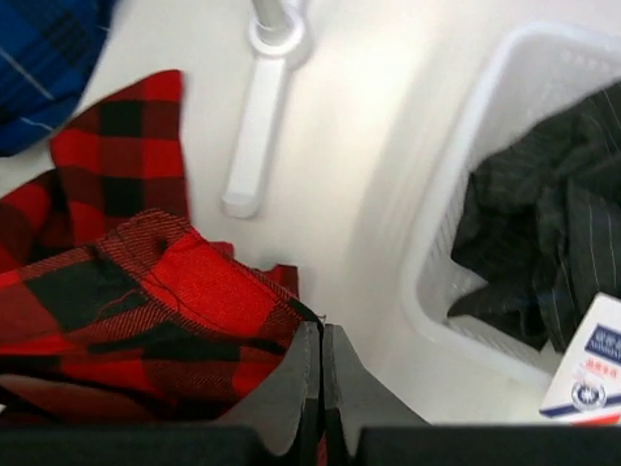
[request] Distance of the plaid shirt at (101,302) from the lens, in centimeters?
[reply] Maybe 15.9 cm.
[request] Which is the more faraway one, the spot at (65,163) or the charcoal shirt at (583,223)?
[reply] My answer is the spot at (65,163).
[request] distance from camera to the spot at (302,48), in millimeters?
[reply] It's 506 mm away.
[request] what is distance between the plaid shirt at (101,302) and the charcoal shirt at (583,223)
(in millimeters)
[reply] They're about 299 mm apart.
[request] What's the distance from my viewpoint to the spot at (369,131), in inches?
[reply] Maybe 19.6 in.
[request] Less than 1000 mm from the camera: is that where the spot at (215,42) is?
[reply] Yep.
